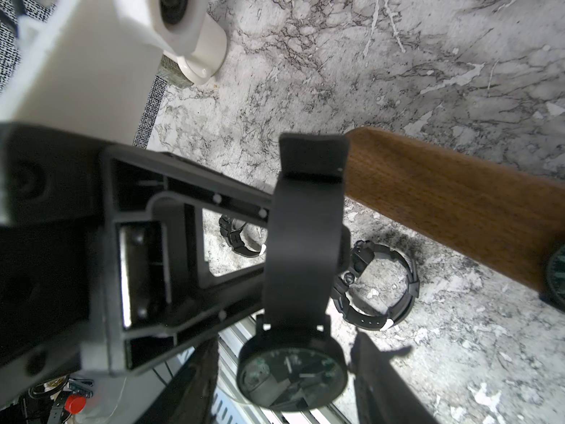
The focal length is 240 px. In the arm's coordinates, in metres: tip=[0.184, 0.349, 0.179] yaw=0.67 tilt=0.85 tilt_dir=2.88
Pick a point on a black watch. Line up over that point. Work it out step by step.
Black watch: at (365, 251)
Going straight down, the gripper lands at: (385, 297)
Gap right in the image ≈ -0.004 m
Gap up in the image ≈ 0.039 m
Image right, in the arm's axes = (cos(yaw), sin(yaw)) = (cos(0.67), sin(0.67)) = (0.784, 0.621)
Image up, in the arm's axes = (-sin(yaw), cos(yaw)) = (-0.621, 0.784)
Move = gap right × image right + gap up × image up = -0.004 × (0.784, 0.621) + 0.039 × (-0.621, 0.784) = (-0.027, 0.028) m
New position = tip + move = (0.184, 0.349) + (-0.027, 0.028) = (0.157, 0.377) m
Distance to move = √((-0.027)² + 0.028²) = 0.039 m
Lined up already (within 0.02 m)? 0.039 ≥ 0.02, so no
